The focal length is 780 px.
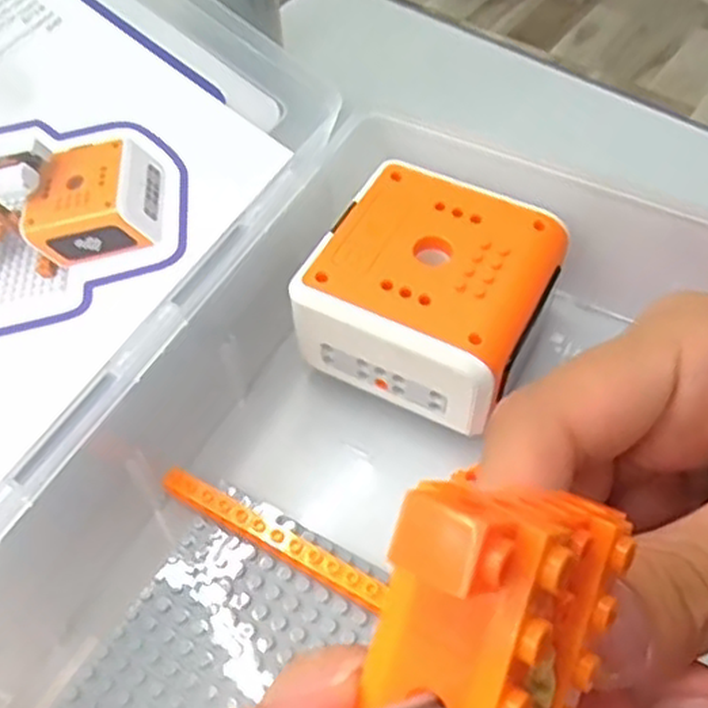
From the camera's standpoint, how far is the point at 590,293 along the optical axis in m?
0.364

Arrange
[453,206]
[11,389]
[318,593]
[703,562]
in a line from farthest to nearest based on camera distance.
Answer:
[453,206] > [318,593] > [11,389] > [703,562]

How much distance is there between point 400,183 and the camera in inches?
13.26

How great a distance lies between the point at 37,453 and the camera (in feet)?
0.818

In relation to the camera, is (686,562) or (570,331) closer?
(686,562)

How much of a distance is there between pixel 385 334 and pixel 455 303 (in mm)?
30

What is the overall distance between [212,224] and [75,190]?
0.174 feet

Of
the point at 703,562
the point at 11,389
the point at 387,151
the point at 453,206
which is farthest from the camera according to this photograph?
the point at 387,151

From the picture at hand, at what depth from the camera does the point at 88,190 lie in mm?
301

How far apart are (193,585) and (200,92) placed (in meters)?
0.205

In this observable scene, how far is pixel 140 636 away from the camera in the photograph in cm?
27.8

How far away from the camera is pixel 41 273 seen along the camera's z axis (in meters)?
0.281

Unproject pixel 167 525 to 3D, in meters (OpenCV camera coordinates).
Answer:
(-0.074, 0.068, 0.308)

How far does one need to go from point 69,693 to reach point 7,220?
169 mm

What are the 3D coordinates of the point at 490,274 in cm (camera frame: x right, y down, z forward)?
(5.3, -3.1, 30.3)

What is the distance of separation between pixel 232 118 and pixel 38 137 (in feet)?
0.262

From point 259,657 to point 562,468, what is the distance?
179 millimetres

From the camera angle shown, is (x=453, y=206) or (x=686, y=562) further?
(x=453, y=206)

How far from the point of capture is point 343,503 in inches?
12.62

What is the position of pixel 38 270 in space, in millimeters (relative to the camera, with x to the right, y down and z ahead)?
(-114, -30, 281)

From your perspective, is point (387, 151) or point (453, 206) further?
point (387, 151)

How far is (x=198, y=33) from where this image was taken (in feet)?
1.168

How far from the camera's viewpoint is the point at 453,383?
29.1cm
